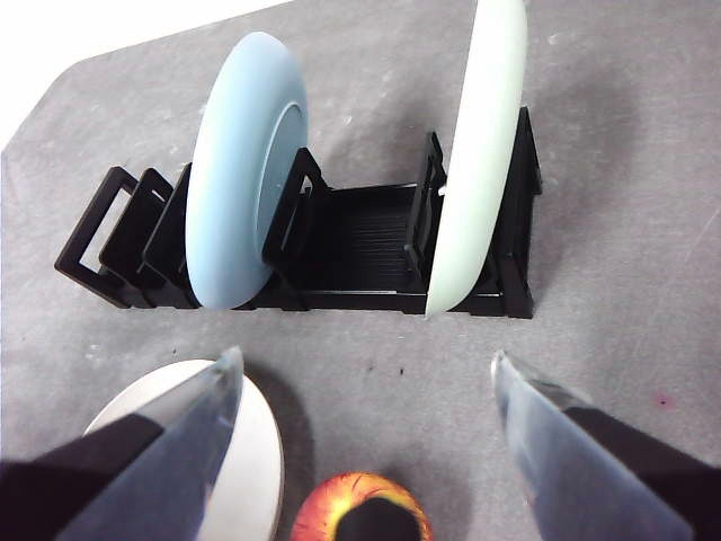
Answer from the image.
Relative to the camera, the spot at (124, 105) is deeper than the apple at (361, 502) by 48.8 cm.
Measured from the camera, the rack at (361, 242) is 42.9 cm away.
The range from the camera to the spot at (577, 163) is 39.0 cm.
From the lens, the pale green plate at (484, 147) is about 22.0 cm away.
